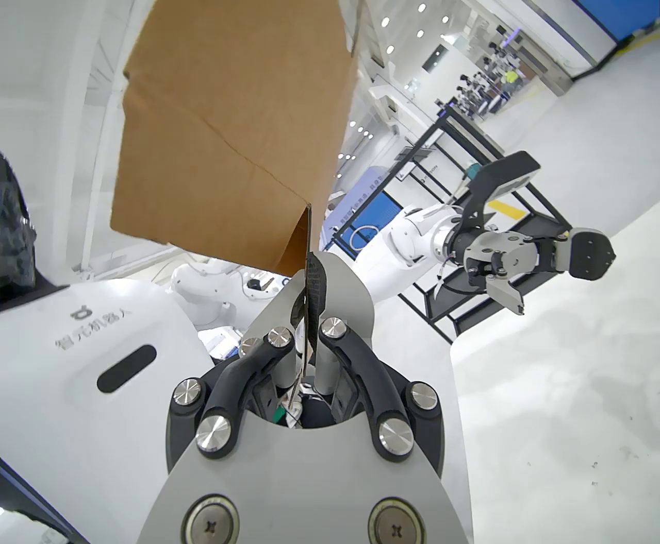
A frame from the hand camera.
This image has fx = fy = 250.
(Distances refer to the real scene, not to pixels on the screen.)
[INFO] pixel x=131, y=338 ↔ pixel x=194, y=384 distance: 27 centimeters
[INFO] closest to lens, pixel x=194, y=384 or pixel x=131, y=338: Pixel x=194, y=384
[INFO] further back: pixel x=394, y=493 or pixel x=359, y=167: Pixel x=359, y=167
